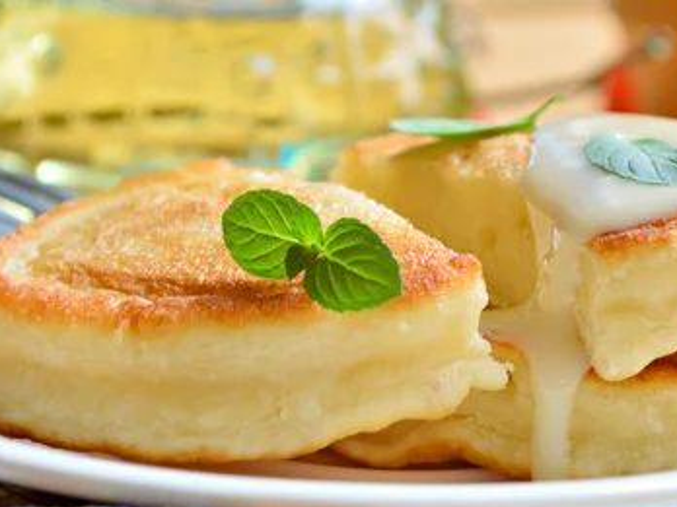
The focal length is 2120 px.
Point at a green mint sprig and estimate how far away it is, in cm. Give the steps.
Location: (312, 251)
Edges: (224, 214), (401, 290)
Size in the image = sqrt((401 - 224)^2 + (290 - 214)^2) = 193 px
Actual size: about 3.0 cm
Distance from the camera = focal length * actual size / size in the image = 2120 * 3.0 / 193 = 33.0 cm
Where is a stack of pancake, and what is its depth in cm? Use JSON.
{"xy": [619, 300], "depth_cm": 35.4}
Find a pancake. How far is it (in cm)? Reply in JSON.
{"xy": [639, 408], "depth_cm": 35.5}
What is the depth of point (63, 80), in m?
0.568
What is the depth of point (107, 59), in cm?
56.4
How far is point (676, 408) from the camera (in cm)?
35.5
